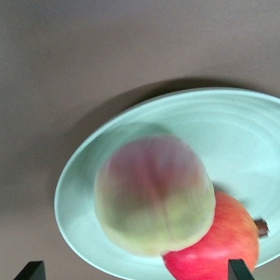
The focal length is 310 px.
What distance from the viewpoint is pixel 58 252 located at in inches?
12.67

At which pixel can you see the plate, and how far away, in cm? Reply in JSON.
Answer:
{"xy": [276, 153], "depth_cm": 23.9}

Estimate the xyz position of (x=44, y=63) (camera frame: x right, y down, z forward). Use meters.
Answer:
(-0.059, -0.047, 0.199)

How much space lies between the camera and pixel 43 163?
0.814ft

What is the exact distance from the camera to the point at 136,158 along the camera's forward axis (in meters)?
0.199

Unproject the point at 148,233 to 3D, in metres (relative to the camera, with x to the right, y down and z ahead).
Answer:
(0.005, 0.056, 0.186)

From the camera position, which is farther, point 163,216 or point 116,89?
point 116,89

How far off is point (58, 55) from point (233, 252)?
7.04 inches

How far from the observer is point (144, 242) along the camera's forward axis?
0.621ft

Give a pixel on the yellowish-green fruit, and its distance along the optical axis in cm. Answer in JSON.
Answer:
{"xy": [154, 196], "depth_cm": 18.5}

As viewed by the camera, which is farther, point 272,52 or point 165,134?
point 165,134

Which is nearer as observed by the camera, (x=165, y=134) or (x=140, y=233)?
(x=140, y=233)

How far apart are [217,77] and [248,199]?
0.405ft

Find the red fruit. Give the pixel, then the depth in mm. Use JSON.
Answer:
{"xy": [220, 245], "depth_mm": 215}

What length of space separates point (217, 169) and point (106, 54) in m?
0.127

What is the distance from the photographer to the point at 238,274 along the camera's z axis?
0.419 ft

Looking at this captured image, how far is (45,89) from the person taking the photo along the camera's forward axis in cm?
20.9

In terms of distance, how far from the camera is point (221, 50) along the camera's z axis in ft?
0.643

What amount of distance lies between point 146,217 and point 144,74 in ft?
0.298

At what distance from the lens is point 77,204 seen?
0.835 feet
